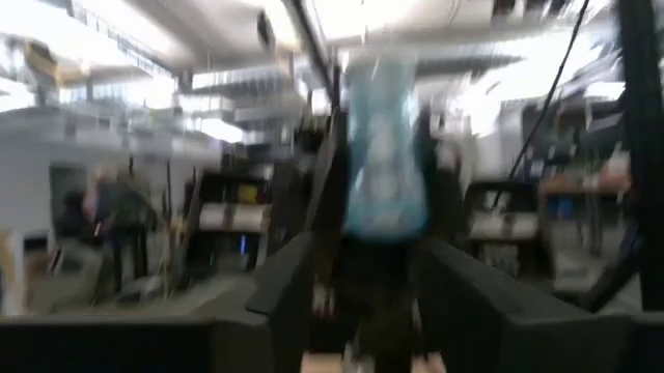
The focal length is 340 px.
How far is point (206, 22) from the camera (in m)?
3.256
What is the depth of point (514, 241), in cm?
17.1
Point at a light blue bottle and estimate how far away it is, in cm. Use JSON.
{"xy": [386, 210], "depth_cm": 10.5}
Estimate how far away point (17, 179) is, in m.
3.591
